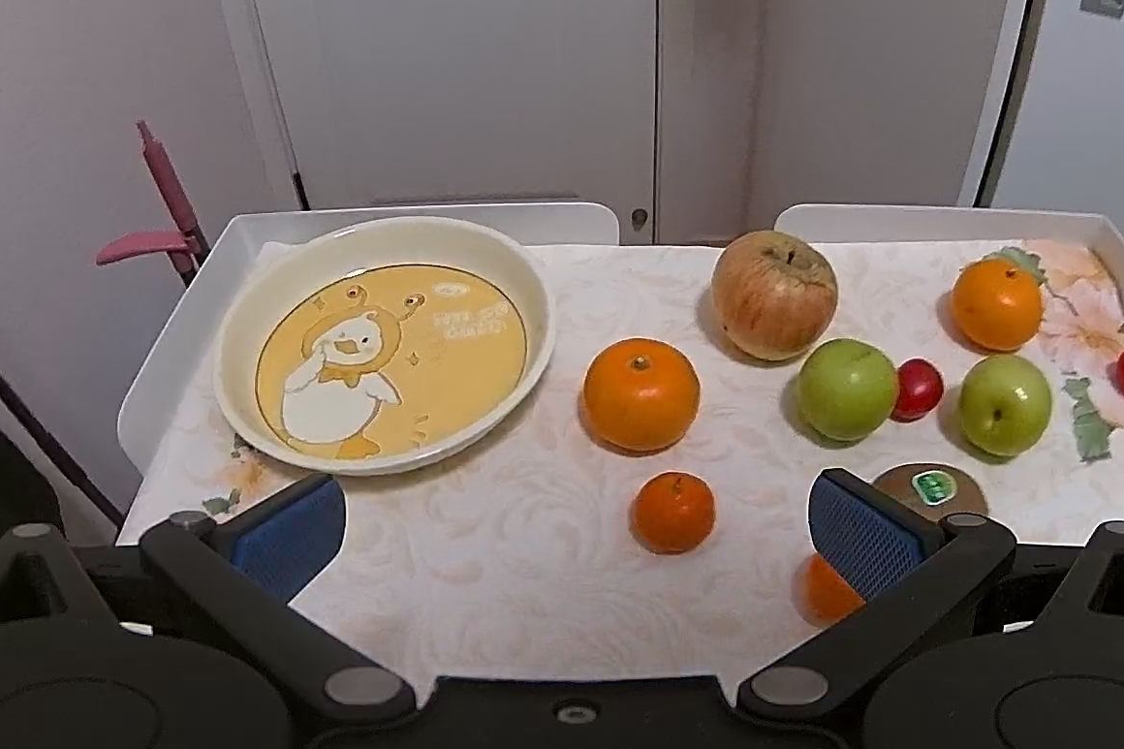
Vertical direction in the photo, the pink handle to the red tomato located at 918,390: down.
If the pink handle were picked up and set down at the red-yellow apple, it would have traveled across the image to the right.
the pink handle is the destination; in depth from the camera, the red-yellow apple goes farther
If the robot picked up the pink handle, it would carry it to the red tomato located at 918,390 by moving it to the right in the frame.
